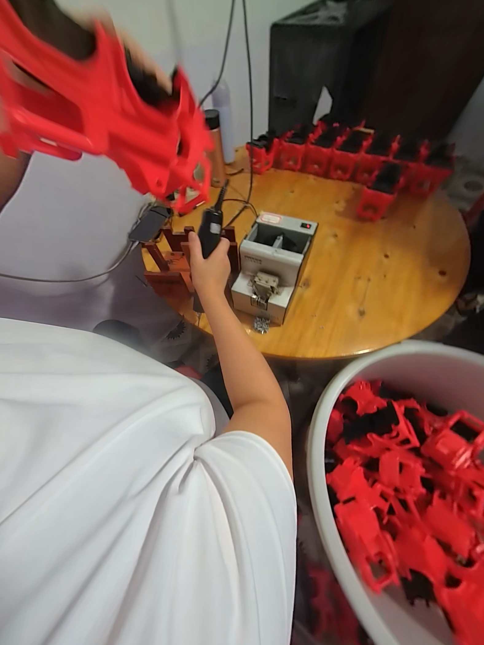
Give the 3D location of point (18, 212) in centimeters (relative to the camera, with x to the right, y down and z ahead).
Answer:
(-51.9, -25.6, 48.1)

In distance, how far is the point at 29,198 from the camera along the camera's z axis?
480mm

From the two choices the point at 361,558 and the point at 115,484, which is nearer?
the point at 115,484

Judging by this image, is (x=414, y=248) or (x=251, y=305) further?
(x=414, y=248)

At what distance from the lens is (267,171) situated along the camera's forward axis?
0.807m

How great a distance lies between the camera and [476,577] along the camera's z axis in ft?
1.328

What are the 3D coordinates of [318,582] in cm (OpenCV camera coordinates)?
(27.8, 94.2, 75.0)

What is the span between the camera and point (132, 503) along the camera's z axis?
0.107 metres

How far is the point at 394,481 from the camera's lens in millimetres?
529

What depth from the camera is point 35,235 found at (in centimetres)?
55.5

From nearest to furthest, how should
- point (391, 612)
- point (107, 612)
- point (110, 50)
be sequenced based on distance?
point (107, 612) → point (110, 50) → point (391, 612)

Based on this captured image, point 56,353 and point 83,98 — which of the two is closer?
point 83,98

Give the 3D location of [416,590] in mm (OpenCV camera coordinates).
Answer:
(420, 646, 500)

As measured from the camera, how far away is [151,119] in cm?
18.6

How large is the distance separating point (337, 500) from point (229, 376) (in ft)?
1.553

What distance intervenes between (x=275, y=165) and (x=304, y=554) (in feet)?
5.073

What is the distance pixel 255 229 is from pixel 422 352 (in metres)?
0.498

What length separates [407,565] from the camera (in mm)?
458

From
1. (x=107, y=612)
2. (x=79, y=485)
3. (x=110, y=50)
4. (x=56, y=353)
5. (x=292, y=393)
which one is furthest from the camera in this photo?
(x=292, y=393)

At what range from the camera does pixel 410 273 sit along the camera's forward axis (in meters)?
0.527

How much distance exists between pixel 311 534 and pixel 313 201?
1.269 m

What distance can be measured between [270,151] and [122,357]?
0.851m

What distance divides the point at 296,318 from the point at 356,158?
1.924ft
